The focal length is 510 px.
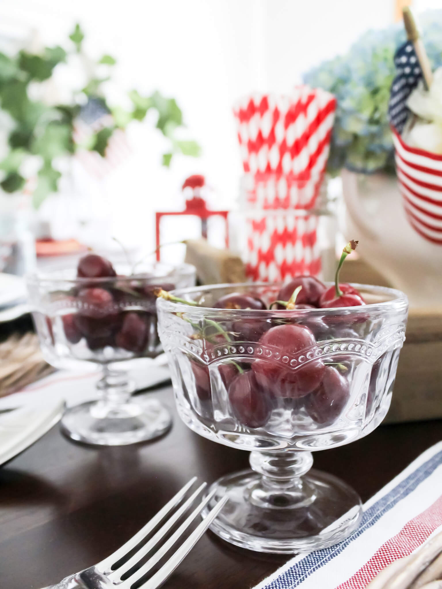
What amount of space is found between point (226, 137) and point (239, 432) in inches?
99.4

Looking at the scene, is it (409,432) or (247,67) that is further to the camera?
(247,67)

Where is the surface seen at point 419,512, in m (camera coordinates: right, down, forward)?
(0.11, 0.12, 0.27)

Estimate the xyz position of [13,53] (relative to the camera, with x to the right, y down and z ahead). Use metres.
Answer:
(-0.66, -0.77, 1.61)

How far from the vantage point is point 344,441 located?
0.26 m

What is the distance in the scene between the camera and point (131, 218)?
2.23 metres

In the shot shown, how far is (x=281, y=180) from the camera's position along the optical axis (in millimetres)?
530

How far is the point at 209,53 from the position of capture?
7.94 feet

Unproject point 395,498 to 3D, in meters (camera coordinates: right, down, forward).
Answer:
(0.10, 0.12, 0.29)

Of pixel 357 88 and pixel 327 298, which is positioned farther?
pixel 357 88

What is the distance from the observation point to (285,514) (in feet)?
0.91

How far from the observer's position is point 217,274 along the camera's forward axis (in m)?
0.52

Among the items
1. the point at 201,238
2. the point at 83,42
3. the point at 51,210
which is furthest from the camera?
the point at 51,210

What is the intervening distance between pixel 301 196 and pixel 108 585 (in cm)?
42

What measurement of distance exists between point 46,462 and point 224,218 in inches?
31.5

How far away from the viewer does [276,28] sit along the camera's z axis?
2422 mm

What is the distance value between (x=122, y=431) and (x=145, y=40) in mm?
2124

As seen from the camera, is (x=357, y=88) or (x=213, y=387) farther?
(x=357, y=88)

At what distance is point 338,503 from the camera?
285 millimetres

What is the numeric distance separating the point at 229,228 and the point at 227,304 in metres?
0.35

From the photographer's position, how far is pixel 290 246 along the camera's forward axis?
0.55m

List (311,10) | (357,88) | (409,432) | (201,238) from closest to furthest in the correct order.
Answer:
(409,432) < (357,88) < (201,238) < (311,10)

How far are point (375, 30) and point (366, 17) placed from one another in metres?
1.73
